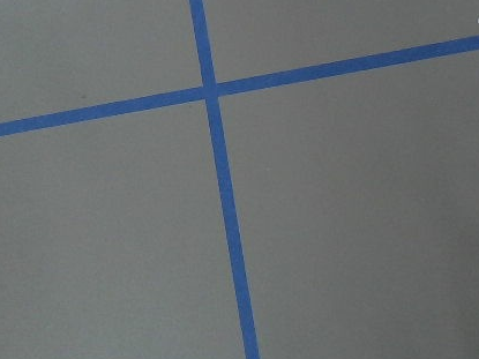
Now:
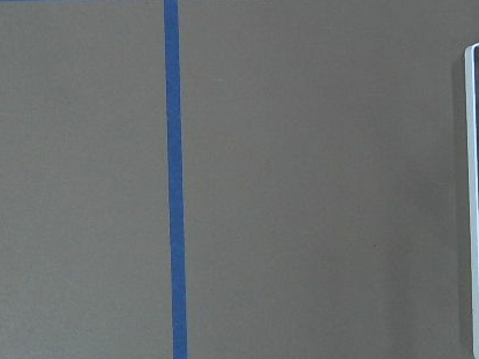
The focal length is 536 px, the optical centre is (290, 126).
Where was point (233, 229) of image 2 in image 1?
[302, 312]
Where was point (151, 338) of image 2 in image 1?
out of view
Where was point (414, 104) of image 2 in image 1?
[464, 166]
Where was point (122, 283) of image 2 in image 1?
out of view
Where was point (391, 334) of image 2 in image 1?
out of view
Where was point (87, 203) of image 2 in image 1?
[161, 303]
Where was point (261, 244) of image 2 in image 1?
[331, 324]
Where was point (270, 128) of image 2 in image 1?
[323, 209]
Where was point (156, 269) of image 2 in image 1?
out of view
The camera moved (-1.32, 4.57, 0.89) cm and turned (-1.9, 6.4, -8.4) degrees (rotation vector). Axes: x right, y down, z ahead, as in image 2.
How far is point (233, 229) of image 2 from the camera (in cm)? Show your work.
In image 1: (302, 312)
Lens distortion: small
With the camera's turn undone = (302, 312) rotated by (1.9, -6.4, 8.4) degrees = (216, 289)
Disparity in y = 289 - 229 = 60 px
Pixels from centre = 289 - 126 = 163 px
Depth = (focal length * move down - pixels from centre * move ahead) / disparity = (536 * 4.57 - 163 * 0.89) / 60 = (2449.52 - 145.07) / 60 = 2304.45 / 60 = 38.4 cm
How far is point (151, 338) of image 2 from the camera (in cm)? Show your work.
In image 1: out of view, so can't triangulate
Estimated depth: about 38.2 cm
